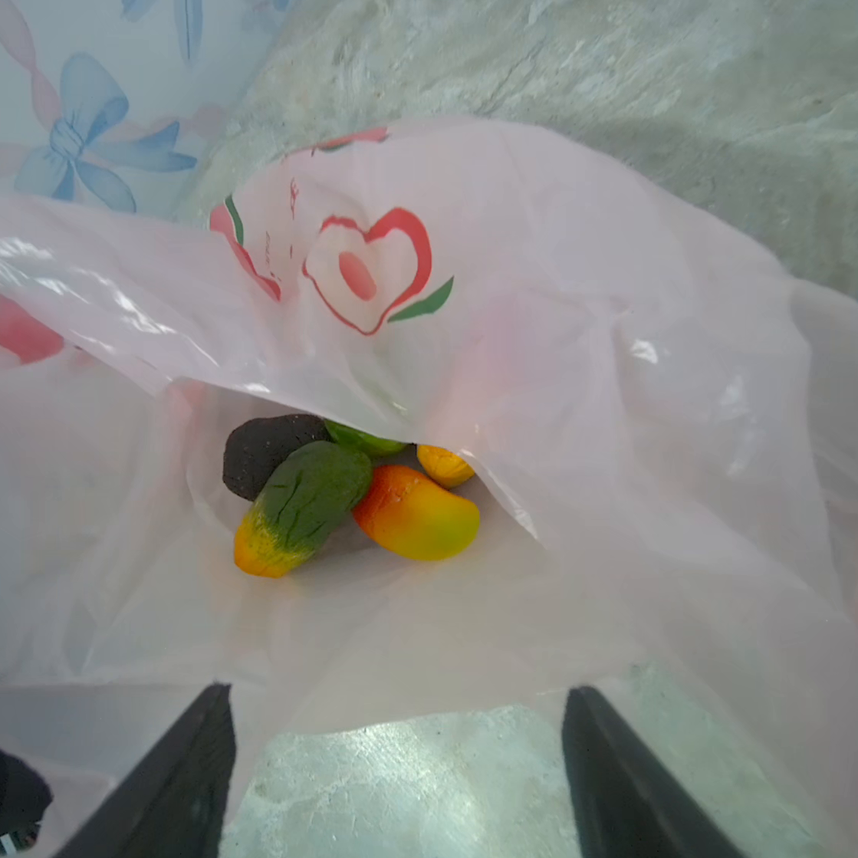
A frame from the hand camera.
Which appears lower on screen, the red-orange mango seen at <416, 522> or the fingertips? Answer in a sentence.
The fingertips are lower in the picture.
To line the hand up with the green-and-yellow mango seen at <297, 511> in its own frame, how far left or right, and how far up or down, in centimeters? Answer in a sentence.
To center the green-and-yellow mango seen at <297, 511> on the tool axis, the gripper moves 5.7 cm to the left and 6.9 cm down.
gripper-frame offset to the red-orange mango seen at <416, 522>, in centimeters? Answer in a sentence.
In the end effector's own frame, reaching the red-orange mango seen at <416, 522> takes a move of 0.4 cm to the right, 8.1 cm down and 16.3 cm forward.
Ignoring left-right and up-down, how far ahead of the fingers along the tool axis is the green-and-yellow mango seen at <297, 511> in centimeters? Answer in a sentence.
The axial distance from the jaws to the green-and-yellow mango seen at <297, 511> is 15.5 cm.
